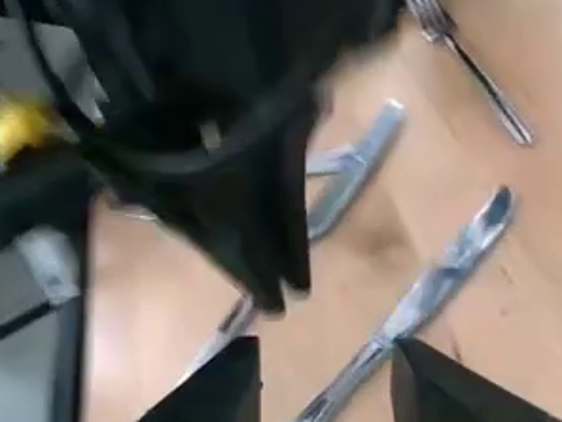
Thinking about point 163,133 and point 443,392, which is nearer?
point 443,392

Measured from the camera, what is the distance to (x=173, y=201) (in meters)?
0.21

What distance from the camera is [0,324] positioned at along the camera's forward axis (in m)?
2.05

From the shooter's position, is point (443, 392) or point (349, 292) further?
point (349, 292)

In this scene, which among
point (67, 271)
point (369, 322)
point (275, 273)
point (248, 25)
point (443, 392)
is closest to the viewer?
point (443, 392)

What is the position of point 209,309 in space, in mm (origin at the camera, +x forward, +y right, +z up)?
(384, -45, -62)

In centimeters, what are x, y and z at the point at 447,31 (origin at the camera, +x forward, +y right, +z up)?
(42.5, 11.2, 12.0)

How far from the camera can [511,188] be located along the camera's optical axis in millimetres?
325

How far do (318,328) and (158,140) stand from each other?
0.17 metres

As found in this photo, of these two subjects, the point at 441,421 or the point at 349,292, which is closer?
the point at 441,421

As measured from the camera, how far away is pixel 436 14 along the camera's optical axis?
435 millimetres

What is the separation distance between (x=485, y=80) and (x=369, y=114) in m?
0.08

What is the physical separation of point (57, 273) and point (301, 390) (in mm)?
247

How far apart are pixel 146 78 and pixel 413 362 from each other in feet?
0.46

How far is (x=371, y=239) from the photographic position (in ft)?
1.15

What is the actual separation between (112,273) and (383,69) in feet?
0.81

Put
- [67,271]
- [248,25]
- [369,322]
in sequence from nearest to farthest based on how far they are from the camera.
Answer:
[248,25] → [369,322] → [67,271]

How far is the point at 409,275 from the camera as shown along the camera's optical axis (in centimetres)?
32.4

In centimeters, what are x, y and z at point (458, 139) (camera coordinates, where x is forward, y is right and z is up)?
(36.4, 10.3, 4.1)

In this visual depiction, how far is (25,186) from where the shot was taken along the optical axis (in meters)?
0.17

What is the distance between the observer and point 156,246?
17.78 inches

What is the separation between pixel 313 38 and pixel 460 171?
19.7 cm

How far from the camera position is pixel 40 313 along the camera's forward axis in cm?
196.8
